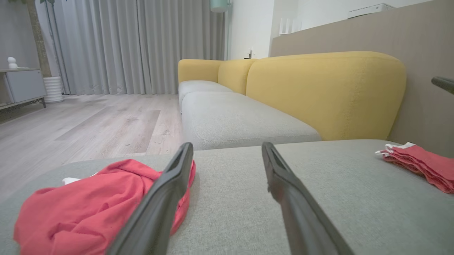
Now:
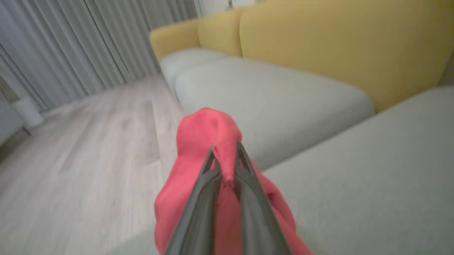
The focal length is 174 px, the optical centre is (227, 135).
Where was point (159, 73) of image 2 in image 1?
[176, 93]
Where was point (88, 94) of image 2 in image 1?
[110, 92]
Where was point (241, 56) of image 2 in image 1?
[244, 94]
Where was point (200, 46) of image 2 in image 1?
[217, 81]
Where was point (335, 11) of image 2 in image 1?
[308, 71]
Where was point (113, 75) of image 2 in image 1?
[137, 84]
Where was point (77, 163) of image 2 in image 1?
[75, 136]
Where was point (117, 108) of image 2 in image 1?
[128, 109]
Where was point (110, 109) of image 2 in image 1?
[122, 108]
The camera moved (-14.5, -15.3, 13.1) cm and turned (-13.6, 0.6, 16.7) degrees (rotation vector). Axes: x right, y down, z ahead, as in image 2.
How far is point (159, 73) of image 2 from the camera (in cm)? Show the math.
In image 1: (176, 93)
Lens distortion: small
Corrected for the turn = (176, 93) rotated by (13.6, -0.6, -16.7) degrees = (153, 65)
Shift in y = 65 - 73 = -8 px, too small to triangulate
Depth ≈ 299.3 cm
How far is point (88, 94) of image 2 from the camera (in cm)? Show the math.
In image 1: (110, 92)
Lens distortion: small
Corrected for the turn = (110, 92) rotated by (13.6, -0.6, -16.7) degrees = (85, 85)
Shift in y = 85 - 94 = -9 px, too small to triangulate
Depth ≈ 282.8 cm
